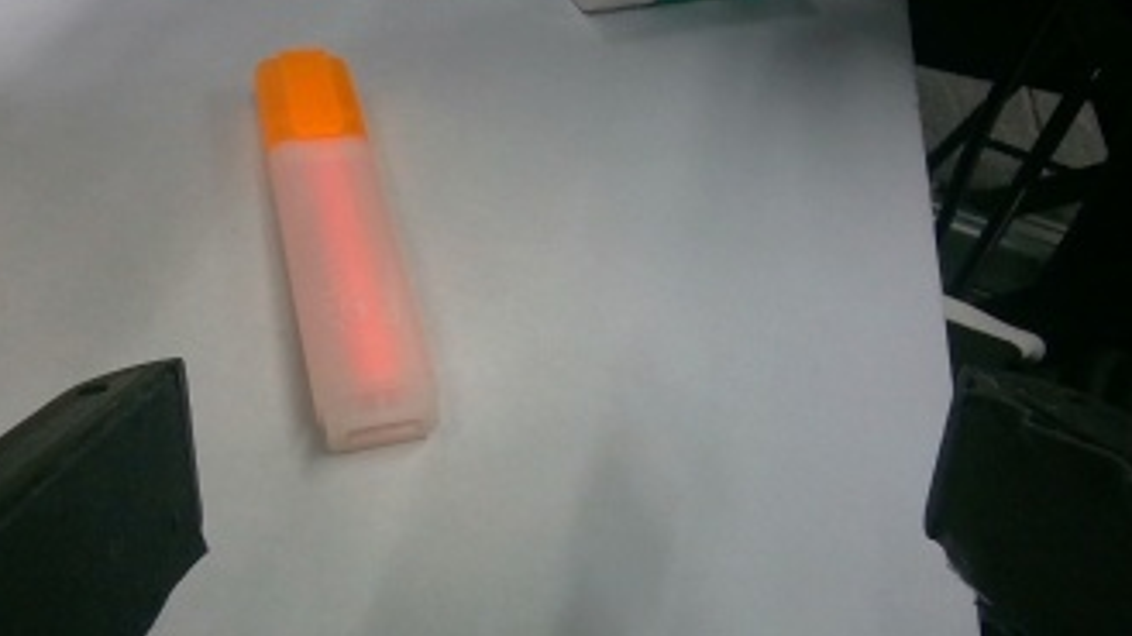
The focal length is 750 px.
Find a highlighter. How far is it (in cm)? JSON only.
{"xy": [345, 273], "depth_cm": 16.4}
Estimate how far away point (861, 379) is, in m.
0.191
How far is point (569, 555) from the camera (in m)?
0.153
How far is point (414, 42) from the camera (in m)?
0.239
